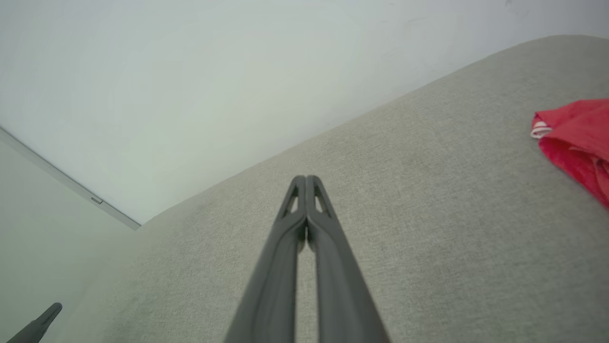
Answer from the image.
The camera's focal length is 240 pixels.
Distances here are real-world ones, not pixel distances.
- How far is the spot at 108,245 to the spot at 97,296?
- 552 millimeters
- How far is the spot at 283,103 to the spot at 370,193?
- 427 millimeters
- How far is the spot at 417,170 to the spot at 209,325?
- 292 millimeters
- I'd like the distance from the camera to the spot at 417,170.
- 261 millimeters
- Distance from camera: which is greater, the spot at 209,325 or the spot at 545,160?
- the spot at 209,325
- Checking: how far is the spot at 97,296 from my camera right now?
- 472 millimeters
